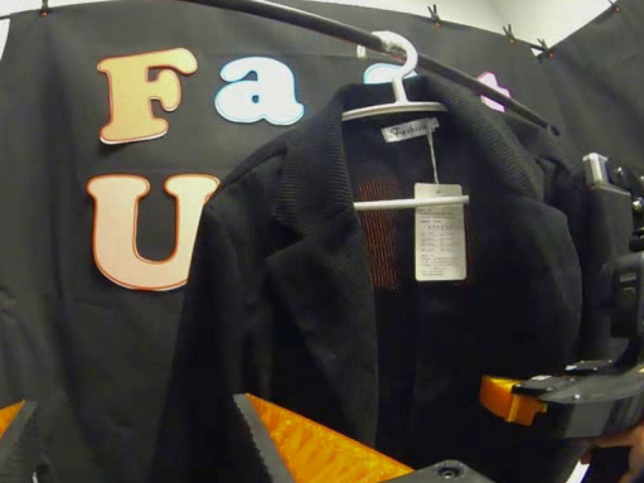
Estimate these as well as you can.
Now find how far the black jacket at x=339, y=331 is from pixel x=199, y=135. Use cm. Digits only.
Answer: 77.1
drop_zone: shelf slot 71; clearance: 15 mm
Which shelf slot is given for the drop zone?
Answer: The drop zone is shelf slot 71.
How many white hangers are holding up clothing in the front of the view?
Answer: One hanger
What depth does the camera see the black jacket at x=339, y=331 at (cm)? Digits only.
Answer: 31.4
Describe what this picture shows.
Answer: A dark jacket with a paper tag hangs on a white hanger from a rail, in front of a black curtain with colorful letters on it, with gripper parts at the edges of the view.
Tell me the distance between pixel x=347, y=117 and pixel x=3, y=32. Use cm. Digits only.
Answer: 123.0
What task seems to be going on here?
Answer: Handling a hanging garment
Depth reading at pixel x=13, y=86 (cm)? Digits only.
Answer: 79.9
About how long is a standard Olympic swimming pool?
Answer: A standard Olympic swimming pool is 50 meters long.
